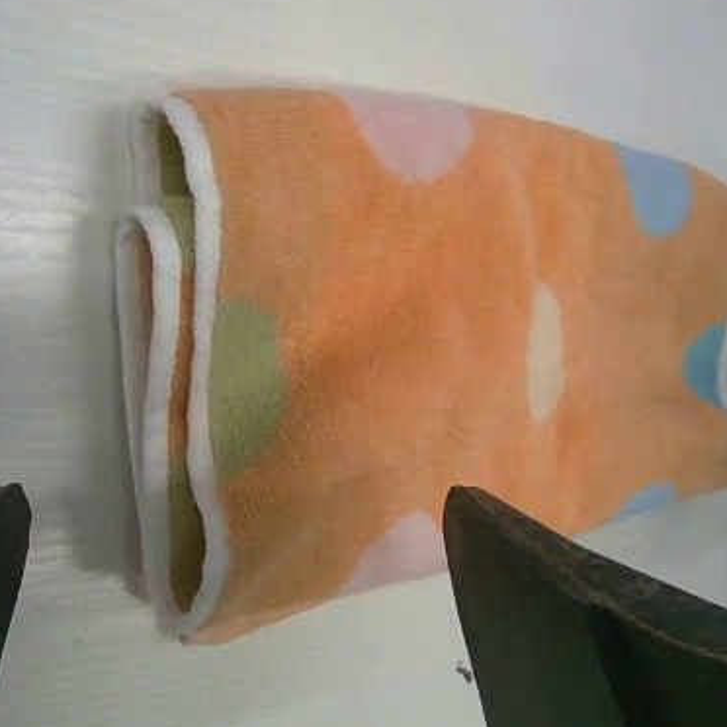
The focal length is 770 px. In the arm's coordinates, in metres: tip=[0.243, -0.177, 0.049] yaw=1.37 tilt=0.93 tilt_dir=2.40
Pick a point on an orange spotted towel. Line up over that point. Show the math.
Orange spotted towel: at (391, 299)
Going straight down, the gripper lands at: (170, 478)
Error right in the image ≈ 0.058 m
Error up in the image ≈ 0.040 m
Image right, in the arm's axes = (cos(yaw), sin(yaw)) = (cos(1.37), sin(1.37)) = (0.199, 0.980)
Image up, in the arm's axes = (-sin(yaw), cos(yaw)) = (-0.980, 0.199)
Move = error right × image right + error up × image up = 0.058 × (0.199, 0.980) + 0.040 × (-0.980, 0.199) = (-0.028, 0.065) m
Target = tip + move = (0.243, -0.177) + (-0.028, 0.065) = (0.215, -0.112) m
Distance to move = √((-0.028)² + 0.065²) = 0.071 m
Lined up before moving (within 0.02 m)? 0.071 ≥ 0.02, so no
